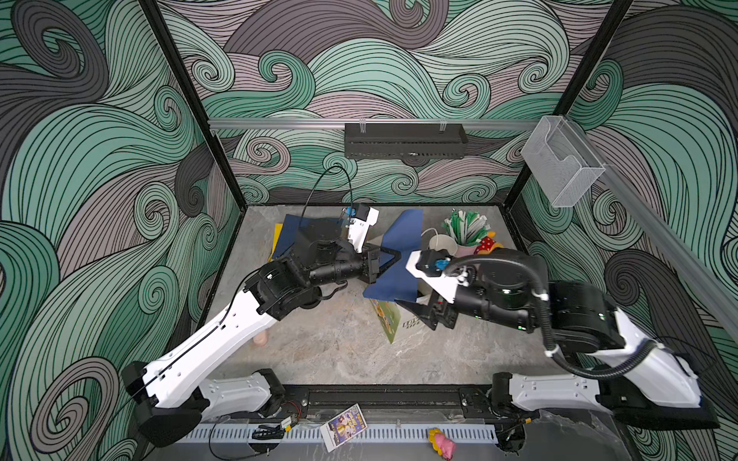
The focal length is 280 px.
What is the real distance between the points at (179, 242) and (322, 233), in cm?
65.9
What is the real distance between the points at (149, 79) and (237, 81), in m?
0.23
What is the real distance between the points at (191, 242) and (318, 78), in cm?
66.8
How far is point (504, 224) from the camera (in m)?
1.18
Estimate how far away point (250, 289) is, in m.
0.44
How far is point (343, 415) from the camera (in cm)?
71.3
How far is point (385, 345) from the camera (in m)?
0.85
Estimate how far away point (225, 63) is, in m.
0.84
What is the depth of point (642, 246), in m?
0.68
